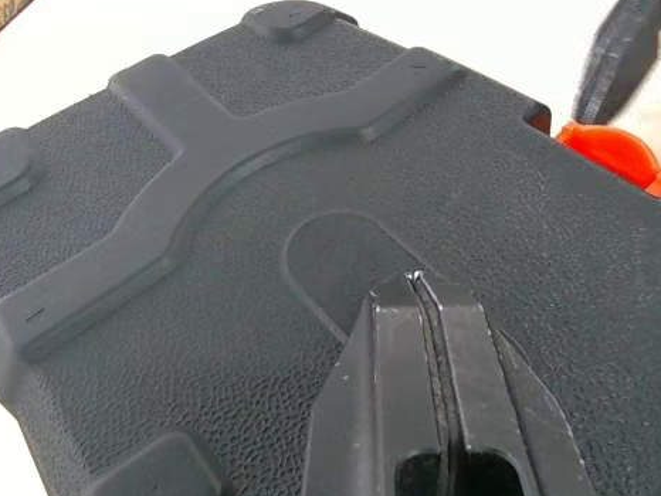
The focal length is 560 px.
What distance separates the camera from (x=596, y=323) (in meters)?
0.095

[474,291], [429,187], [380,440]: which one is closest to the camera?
[380,440]

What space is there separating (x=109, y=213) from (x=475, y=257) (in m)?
0.084

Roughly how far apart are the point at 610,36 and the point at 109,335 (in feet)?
0.495

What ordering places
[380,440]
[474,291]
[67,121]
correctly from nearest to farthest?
[380,440] < [474,291] < [67,121]

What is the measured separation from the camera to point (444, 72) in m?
0.145

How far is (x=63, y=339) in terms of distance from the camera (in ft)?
0.366

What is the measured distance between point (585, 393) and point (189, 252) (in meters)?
0.082

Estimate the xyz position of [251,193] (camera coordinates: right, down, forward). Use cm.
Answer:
(-1.8, -1.2, 13.0)

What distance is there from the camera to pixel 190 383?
0.337 feet

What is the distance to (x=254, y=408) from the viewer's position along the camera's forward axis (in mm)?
97

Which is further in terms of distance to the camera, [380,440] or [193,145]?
[193,145]

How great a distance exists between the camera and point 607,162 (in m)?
0.143

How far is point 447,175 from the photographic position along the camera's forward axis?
0.129 m

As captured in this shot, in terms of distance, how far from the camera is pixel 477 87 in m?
0.143

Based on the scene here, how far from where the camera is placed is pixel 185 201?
129mm

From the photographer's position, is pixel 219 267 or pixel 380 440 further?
pixel 219 267

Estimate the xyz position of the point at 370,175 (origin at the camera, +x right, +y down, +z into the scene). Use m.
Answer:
(0.009, -0.017, 0.130)

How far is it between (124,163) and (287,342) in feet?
0.232

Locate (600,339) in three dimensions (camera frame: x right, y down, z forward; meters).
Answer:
(0.046, 0.016, 0.093)

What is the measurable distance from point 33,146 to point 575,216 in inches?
5.35

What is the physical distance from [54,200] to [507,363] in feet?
0.380

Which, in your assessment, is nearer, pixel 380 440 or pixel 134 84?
pixel 380 440
